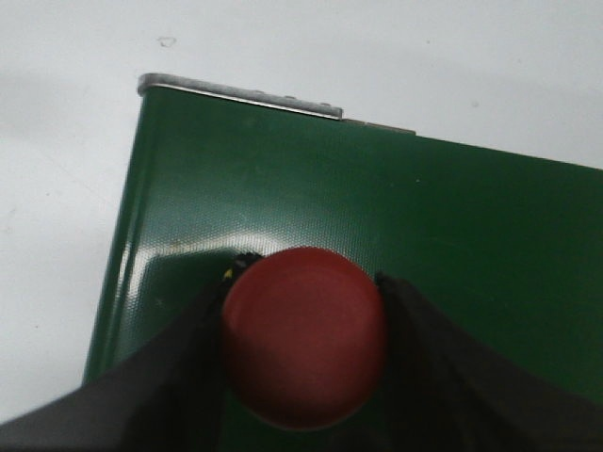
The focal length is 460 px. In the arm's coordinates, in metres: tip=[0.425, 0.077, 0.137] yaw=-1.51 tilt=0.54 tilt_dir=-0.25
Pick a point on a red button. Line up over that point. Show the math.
Red button: pixel (304, 317)
Spot straight below the gripper: (300, 339)
Offset right in the image: about -0.003 m
Offset up in the image: about 0.007 m
Image right, in the arm's axes = (cos(yaw), sin(yaw)) = (cos(-1.51), sin(-1.51)) = (0.061, -0.998)
Image up, in the arm's axes = (-sin(yaw), cos(yaw)) = (0.998, 0.061)
Move = offset right * image right + offset up * image up = -0.003 * (0.061, -0.998) + 0.007 * (0.998, 0.061) = (0.007, 0.003) m
Target = tip + move = (0.425, 0.077) + (0.007, 0.003) = (0.432, 0.080) m
Distance to move = sqrt(0.007^2 + 0.003^2) = 0.008 m
Lined up to begin with (within 0.02 m)? 0.008 < 0.02, so yes
